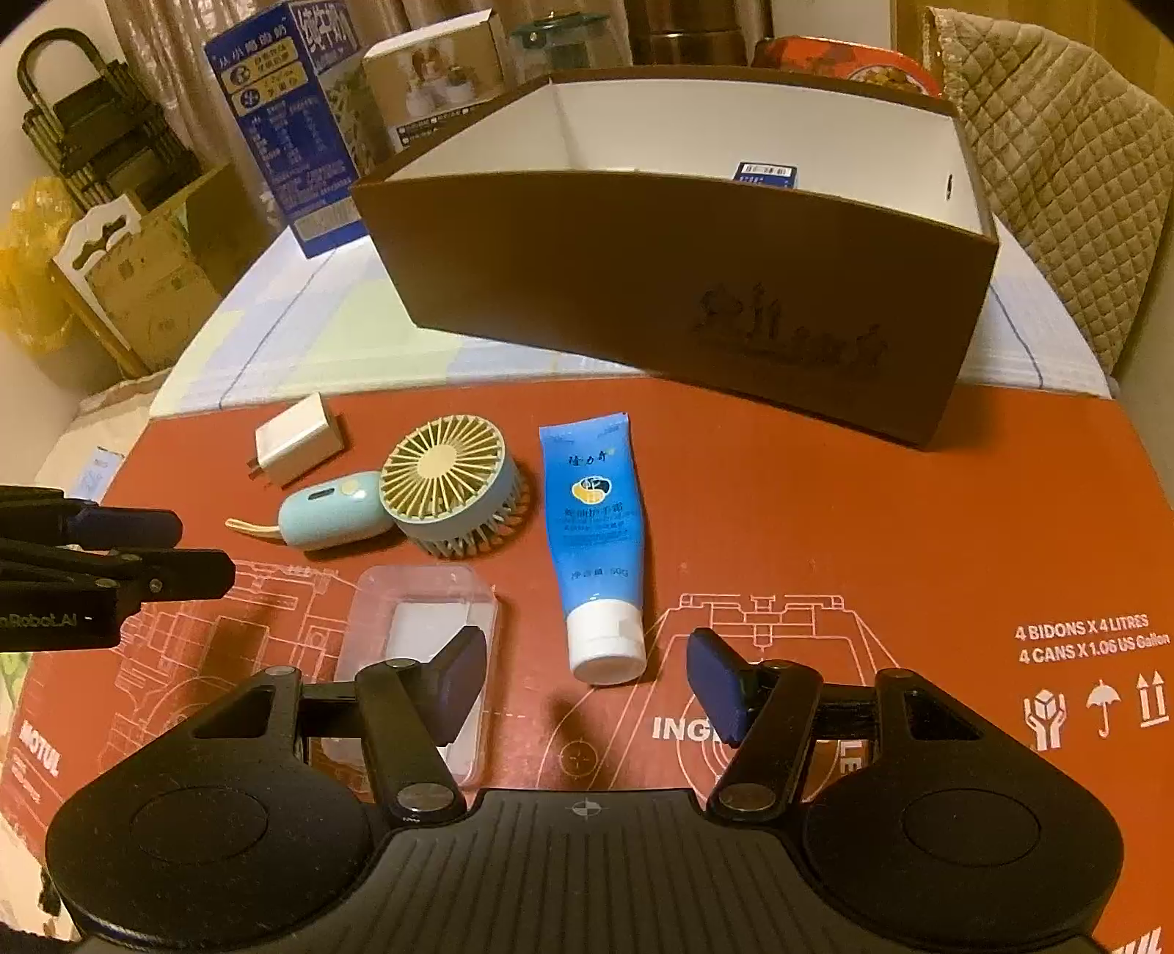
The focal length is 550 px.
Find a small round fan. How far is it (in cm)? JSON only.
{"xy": [454, 488], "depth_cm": 23.2}
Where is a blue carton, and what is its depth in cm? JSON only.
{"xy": [291, 91], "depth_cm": 33.5}
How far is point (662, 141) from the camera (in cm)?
38.8
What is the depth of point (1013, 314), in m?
0.27
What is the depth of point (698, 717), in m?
0.19
